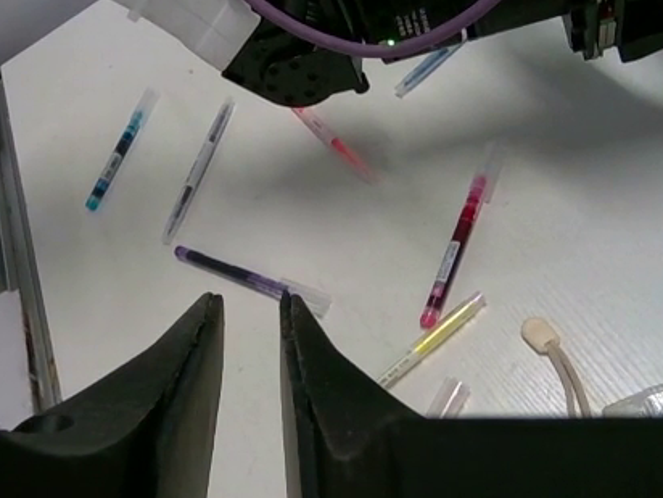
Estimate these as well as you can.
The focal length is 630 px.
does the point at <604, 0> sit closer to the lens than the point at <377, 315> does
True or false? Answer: true
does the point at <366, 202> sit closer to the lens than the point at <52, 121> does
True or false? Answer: true
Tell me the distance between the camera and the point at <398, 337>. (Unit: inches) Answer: 15.7 in
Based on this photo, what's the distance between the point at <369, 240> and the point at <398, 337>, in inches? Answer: 3.0 in
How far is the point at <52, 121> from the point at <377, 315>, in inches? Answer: 18.0 in
